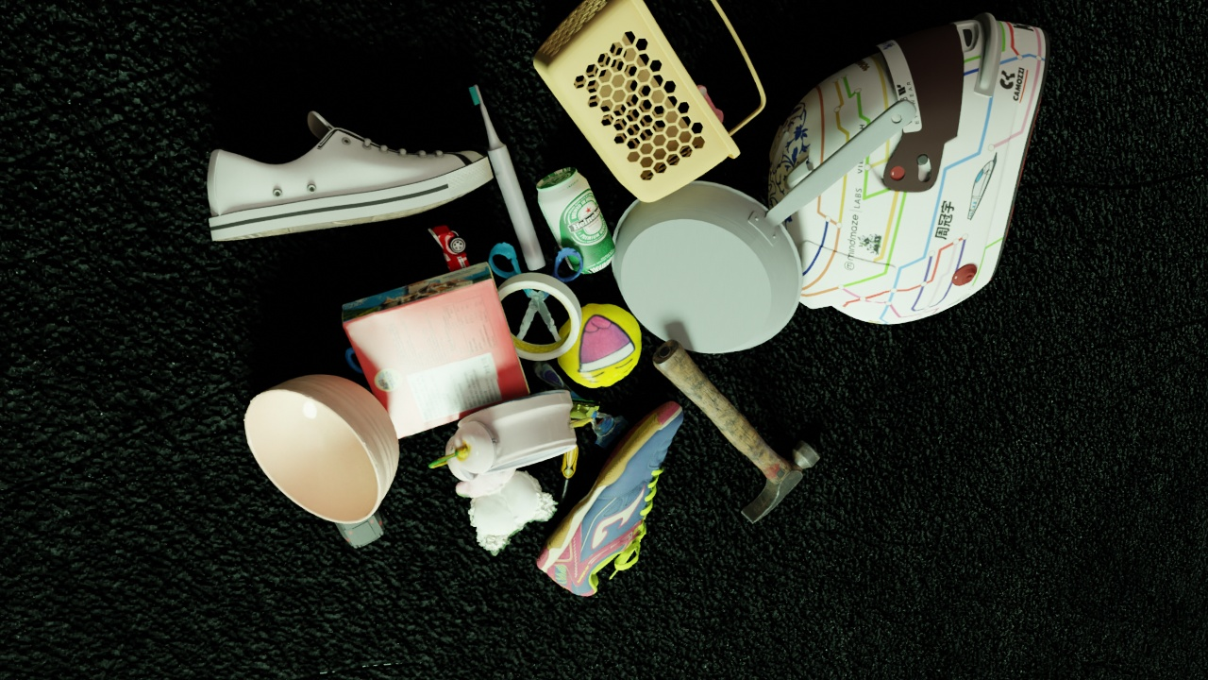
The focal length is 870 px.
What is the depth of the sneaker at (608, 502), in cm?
97.5
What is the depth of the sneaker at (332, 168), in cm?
76.1
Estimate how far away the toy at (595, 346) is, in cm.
92.8
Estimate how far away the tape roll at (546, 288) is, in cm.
87.5
